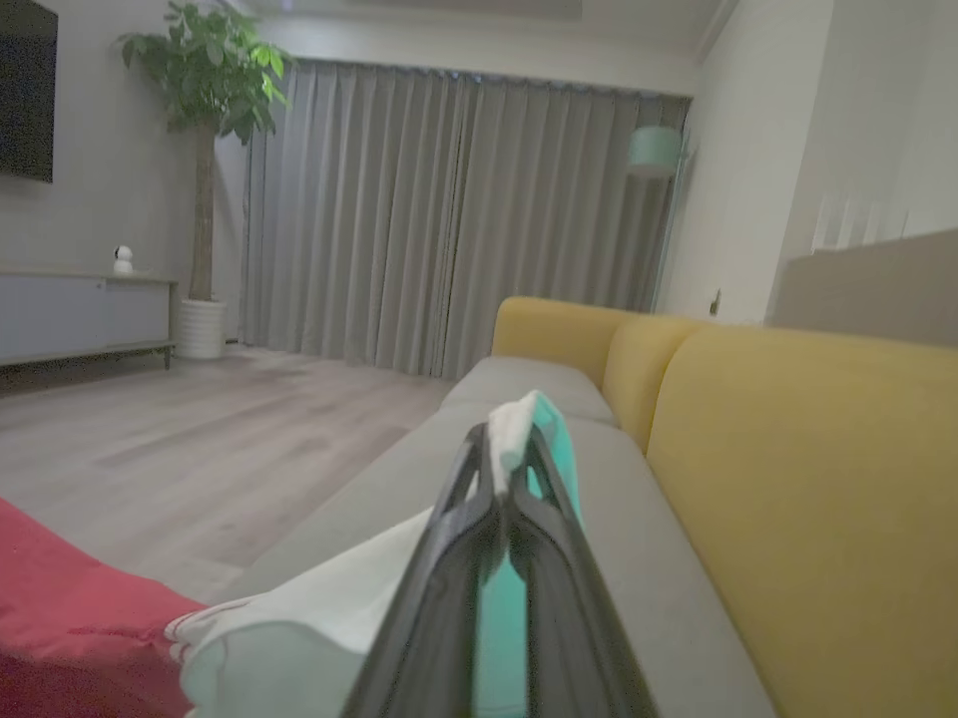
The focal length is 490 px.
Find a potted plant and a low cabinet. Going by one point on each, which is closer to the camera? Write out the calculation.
Potted plant: pixel (205, 89), depth ≈ 264.0 cm
Low cabinet: pixel (9, 313), depth ≈ 176.5 cm
Depths: 176.5 < 264.0
Closer to the camera: low cabinet
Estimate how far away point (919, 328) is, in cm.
83.2
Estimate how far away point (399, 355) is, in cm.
360.7
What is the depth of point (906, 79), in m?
1.31
